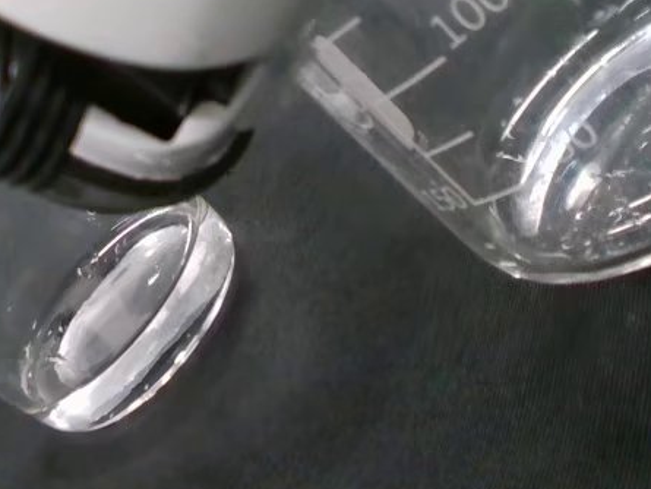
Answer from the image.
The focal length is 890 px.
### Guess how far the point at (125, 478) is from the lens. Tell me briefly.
Roughly 182 mm from the viewpoint.

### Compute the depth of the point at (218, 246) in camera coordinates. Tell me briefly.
The point at (218, 246) sits about 210 mm away.

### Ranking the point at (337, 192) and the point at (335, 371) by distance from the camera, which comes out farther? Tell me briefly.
I'd go with the point at (337, 192).

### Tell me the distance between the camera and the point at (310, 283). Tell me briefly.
186 mm or so.

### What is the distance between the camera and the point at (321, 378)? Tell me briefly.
Estimated at 163 mm.

